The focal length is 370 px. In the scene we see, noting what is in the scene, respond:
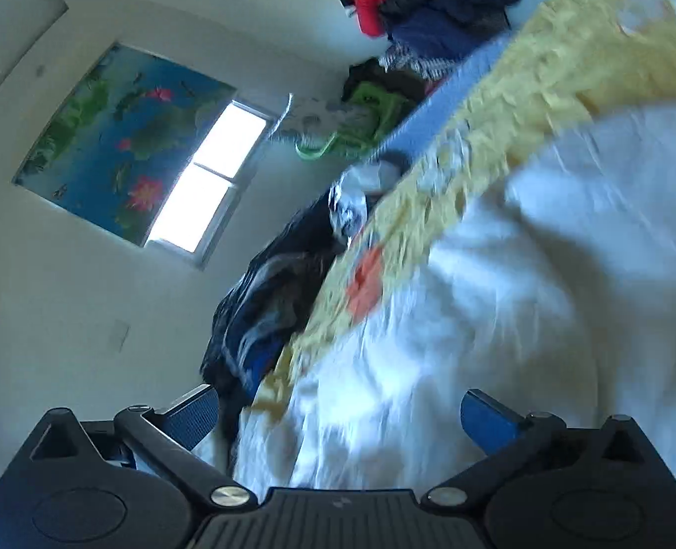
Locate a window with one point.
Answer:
(206, 178)

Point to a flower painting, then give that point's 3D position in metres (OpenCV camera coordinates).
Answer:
[117,144], at (-1.411, -0.867, 1.980)

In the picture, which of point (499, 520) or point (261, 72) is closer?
point (499, 520)

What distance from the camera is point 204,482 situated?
0.058m

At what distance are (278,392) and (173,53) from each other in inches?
103.31

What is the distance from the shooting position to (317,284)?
757 mm

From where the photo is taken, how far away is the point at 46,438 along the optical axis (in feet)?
0.200

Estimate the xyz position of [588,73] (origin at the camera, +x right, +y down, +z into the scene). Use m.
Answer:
(0.201, -0.170, 0.218)

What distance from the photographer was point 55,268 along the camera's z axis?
1783mm

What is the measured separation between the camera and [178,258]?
2.065 metres

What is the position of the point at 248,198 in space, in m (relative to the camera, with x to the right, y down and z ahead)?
(-0.557, -0.476, 2.234)

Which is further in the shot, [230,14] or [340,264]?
[230,14]

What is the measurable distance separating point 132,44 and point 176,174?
1.227m

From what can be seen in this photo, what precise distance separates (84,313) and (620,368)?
2.366 meters

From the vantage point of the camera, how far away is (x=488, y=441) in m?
0.097

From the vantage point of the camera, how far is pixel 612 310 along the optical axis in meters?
0.127

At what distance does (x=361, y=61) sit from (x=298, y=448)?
257.3 centimetres

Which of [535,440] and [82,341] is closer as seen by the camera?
[535,440]

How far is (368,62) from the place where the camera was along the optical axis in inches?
87.05
